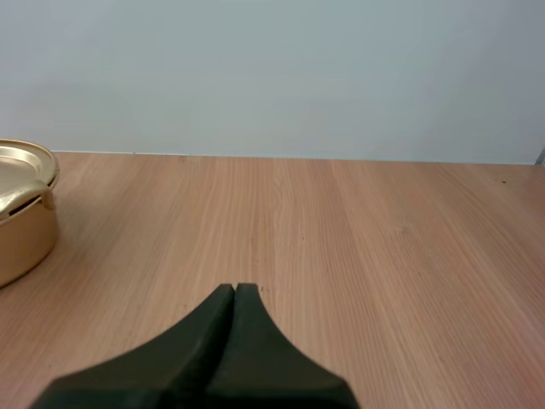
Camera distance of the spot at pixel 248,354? The camera is 6.7 cm from the spot at pixel 248,354.
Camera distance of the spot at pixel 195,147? The camera is 47.9 cm from the spot at pixel 195,147.
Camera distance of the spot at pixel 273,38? The camera is 39.8 cm from the spot at pixel 273,38.
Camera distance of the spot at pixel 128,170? The camera is 44.0 cm from the spot at pixel 128,170.
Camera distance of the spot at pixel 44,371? The camera is 21.6 cm from the spot at pixel 44,371.
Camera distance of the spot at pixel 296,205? The camera is 38.9 cm from the spot at pixel 296,205.
